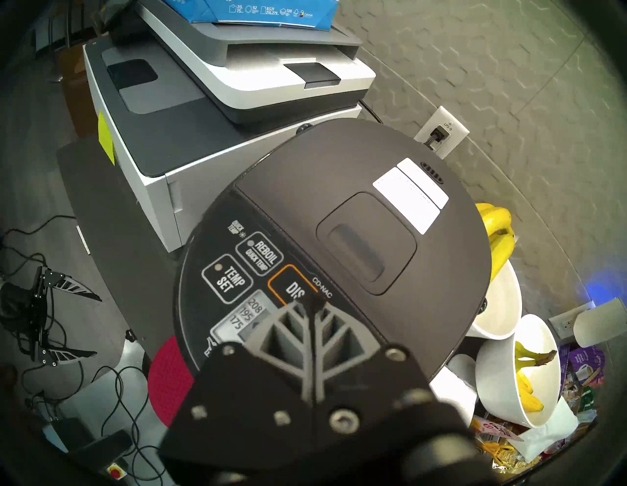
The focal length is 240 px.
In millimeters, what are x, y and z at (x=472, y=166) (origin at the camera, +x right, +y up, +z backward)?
(317, 139, -431)

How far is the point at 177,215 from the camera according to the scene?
1.036ft

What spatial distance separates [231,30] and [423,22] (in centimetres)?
35.3

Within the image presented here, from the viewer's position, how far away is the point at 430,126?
44.3 centimetres

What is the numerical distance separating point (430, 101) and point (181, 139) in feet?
1.449

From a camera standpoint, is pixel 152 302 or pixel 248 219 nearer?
pixel 248 219

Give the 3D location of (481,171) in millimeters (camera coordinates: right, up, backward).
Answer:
(331, 128, -424)

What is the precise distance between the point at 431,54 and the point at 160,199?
504 millimetres

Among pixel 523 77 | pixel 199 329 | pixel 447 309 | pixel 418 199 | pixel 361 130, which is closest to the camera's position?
pixel 199 329

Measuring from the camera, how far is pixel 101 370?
85.5 centimetres

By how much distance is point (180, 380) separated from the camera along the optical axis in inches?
13.15

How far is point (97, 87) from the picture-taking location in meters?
0.272

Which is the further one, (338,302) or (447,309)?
(447,309)

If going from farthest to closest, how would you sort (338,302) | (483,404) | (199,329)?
(483,404) → (338,302) → (199,329)

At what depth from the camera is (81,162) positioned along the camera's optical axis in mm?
437

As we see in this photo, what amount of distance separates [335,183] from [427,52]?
420 mm

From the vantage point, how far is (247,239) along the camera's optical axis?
0.429 ft

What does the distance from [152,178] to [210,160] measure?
0.068 m

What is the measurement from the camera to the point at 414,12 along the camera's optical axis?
350mm

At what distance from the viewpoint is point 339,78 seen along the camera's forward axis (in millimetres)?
313

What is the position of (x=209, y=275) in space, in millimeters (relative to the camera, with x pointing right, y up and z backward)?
(-51, -19, -118)

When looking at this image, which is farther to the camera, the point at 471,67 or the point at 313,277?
the point at 471,67

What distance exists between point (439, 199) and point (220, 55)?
0.853 feet
